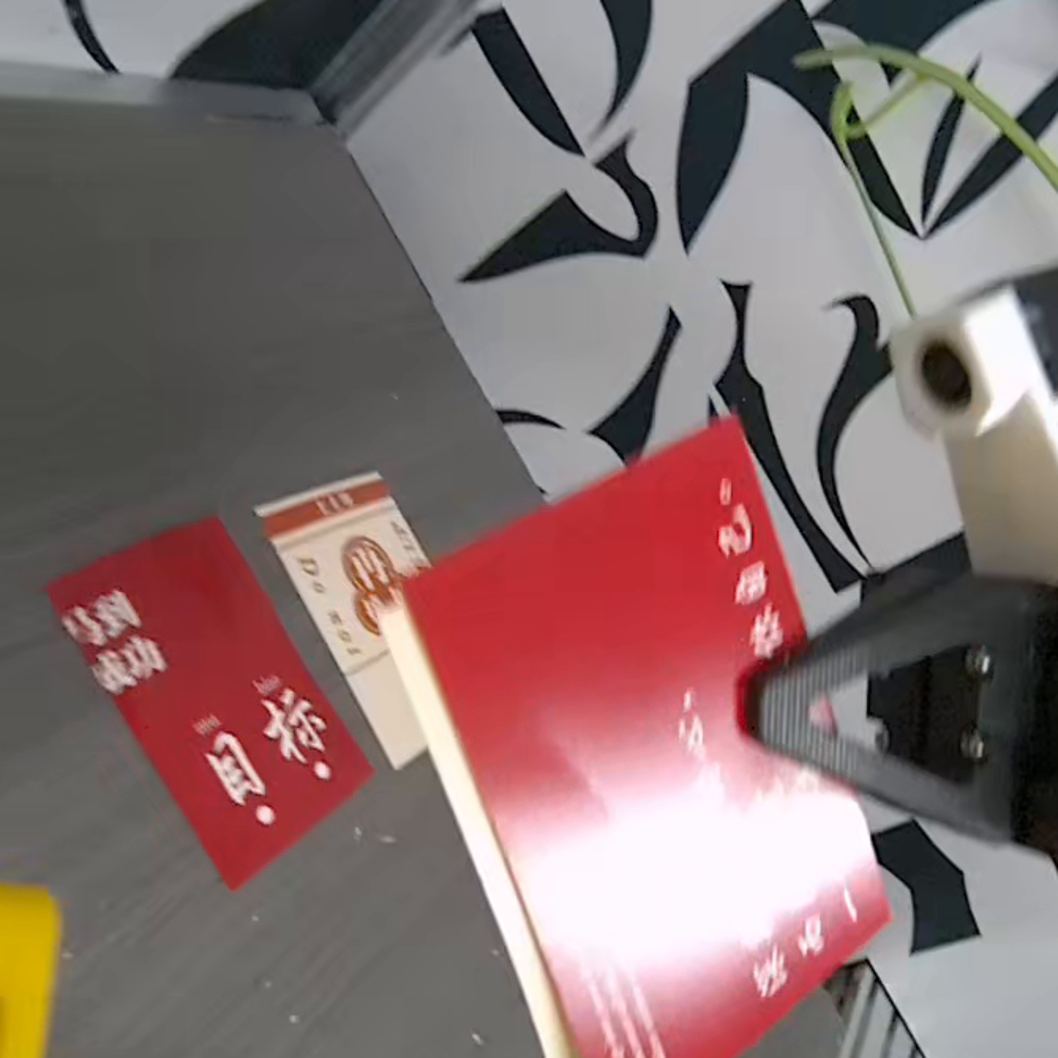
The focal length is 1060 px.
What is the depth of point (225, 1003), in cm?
42.2
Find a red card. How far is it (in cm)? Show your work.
Position in the image: (169, 619)
Edges: (129, 550), (299, 832)
Size in the image = sqrt((299 - 129)**2 + (832 - 550)**2) = 329 px
True size ~ 14.2 cm
Distance from the camera = focal length * true size / size in the image = 1060 * 14.2 / 329 = 45.8 cm
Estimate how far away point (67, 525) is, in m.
0.455
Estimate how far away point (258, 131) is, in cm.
68.3
